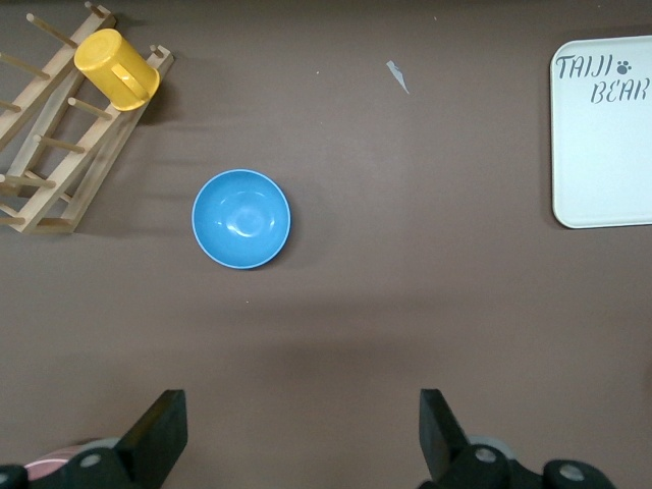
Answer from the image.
Which way is the blue bowl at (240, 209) from the fingertips, left or right, and how far in cm? Number only. Positive means right.
-11.8
What is the remaining forward travel for the fingers to reach the blue bowl in cm? Number only.
41.3
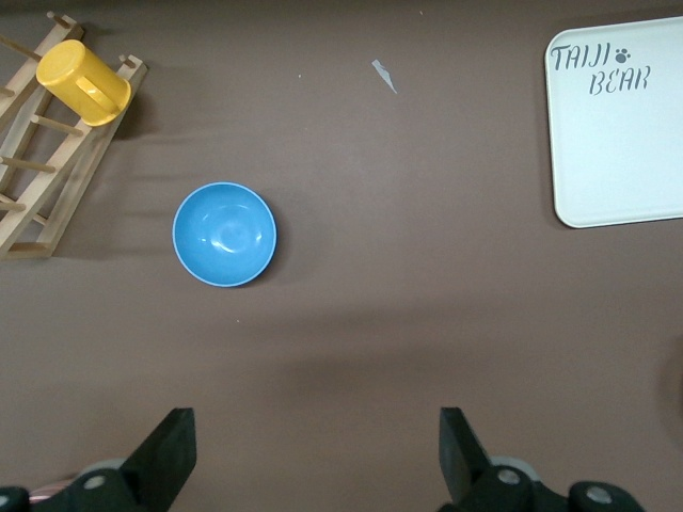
Which way is the blue bowl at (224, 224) from the fingertips, left or right, and how far in cm? Number only. Count right as positive.
-15.5
What is the remaining forward travel for the fingers to reach the blue bowl in cm? Number only.
40.8
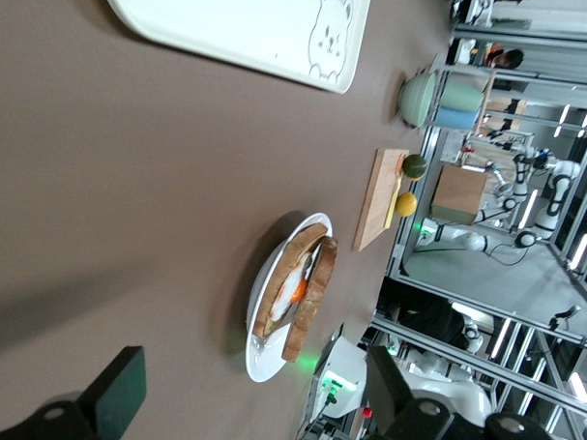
Which way is the cream rectangular bear-print tray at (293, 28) from the fingertips, left or right, and how far in cm? Number only. Positive means right.
+2.2
What is the remaining forward travel for the fingers to reach the cream rectangular bear-print tray in cm? Number only.
19.7
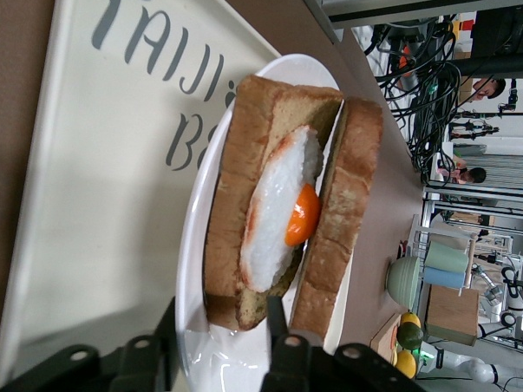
Which way is the white plate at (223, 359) from the fingertips, left or right, and how far in cm? Number only. Count right as positive.
-0.3
What is the remaining forward travel for the fingers to reach the white plate in cm? Number only.
1.7
